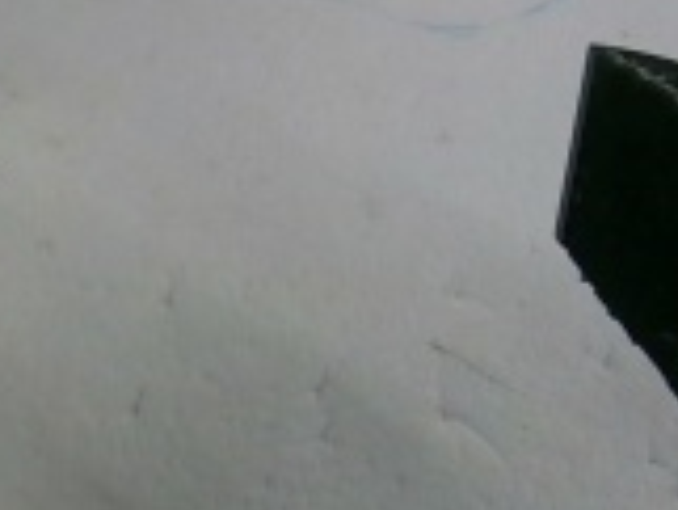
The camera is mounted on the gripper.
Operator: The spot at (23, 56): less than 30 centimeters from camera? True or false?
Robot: True
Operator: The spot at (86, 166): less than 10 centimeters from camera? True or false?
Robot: False
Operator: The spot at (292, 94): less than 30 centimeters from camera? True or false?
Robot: True
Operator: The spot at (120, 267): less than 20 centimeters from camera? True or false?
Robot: True
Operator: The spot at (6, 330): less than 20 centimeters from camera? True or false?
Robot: True
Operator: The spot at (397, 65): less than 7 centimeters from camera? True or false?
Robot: False
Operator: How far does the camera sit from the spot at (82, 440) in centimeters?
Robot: 13.6 centimeters
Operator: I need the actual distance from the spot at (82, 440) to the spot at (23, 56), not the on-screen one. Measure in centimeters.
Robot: 8.0 centimeters
